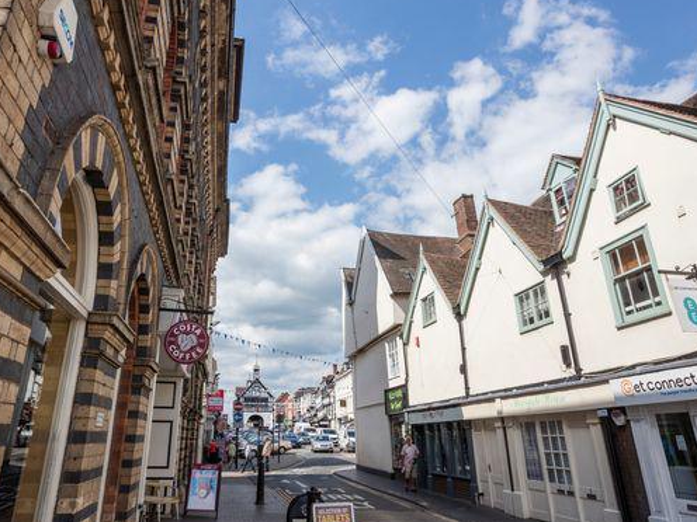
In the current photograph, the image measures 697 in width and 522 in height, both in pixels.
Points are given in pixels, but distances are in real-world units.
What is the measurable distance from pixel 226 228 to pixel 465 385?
802 inches

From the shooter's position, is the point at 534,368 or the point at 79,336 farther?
the point at 534,368

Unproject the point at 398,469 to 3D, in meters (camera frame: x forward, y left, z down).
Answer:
(19.86, -2.03, 8.70)

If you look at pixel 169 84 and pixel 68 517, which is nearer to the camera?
pixel 68 517

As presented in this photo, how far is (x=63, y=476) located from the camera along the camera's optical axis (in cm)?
422

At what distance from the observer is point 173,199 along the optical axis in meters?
9.04

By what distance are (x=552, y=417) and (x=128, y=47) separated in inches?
446

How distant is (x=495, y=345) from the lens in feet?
46.2

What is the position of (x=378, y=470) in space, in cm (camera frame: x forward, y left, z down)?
(2173, -133, 961)

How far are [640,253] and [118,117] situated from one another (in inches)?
377

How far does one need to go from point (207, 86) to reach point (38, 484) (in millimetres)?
10905

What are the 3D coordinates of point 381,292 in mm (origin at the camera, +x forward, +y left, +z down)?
(23082, -1536, 1534)

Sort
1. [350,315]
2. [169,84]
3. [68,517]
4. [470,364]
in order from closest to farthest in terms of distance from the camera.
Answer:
[68,517], [169,84], [470,364], [350,315]

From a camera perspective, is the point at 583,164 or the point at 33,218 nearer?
the point at 33,218

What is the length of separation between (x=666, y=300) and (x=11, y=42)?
10.1m

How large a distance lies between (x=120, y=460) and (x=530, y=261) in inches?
415

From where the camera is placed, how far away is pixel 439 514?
499 inches

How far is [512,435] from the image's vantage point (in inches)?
497

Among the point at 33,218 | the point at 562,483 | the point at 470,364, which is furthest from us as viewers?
the point at 470,364

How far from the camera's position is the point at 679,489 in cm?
860

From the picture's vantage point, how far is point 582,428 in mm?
10570

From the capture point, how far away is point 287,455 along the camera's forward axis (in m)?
38.0

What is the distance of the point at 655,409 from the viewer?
8.99m
